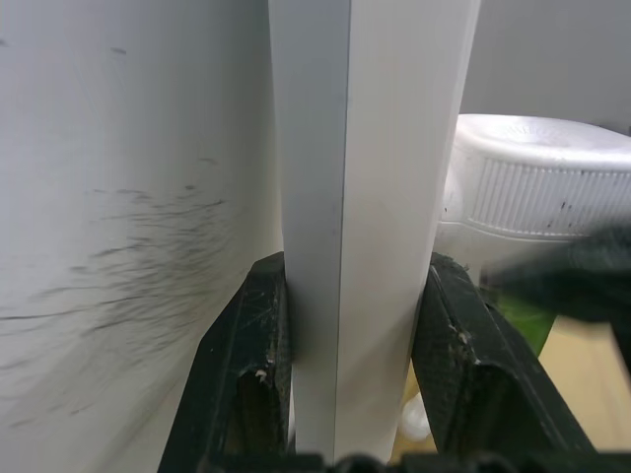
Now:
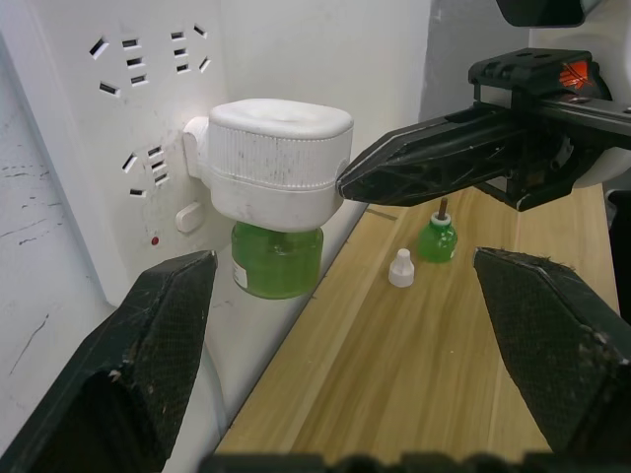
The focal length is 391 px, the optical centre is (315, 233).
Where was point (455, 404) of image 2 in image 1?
out of view
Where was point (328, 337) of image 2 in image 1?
out of view
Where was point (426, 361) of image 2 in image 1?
out of view
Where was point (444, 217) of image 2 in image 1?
hidden
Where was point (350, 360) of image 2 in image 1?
out of view
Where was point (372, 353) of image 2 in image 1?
out of view
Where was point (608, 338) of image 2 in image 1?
on the gripper
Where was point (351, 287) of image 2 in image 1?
hidden
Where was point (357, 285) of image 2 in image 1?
hidden
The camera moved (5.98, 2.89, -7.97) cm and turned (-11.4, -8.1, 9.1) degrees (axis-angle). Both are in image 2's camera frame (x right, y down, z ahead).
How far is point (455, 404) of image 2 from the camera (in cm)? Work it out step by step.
In image 1: out of view, so can't triangulate
Estimated depth ≈ 31.5 cm
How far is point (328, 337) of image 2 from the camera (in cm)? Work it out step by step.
In image 1: out of view, so can't triangulate
Estimated depth ≈ 38.2 cm
